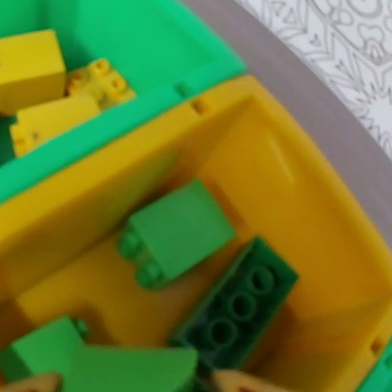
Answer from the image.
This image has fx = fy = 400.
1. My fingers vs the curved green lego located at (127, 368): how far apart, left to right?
Left 6 millimetres
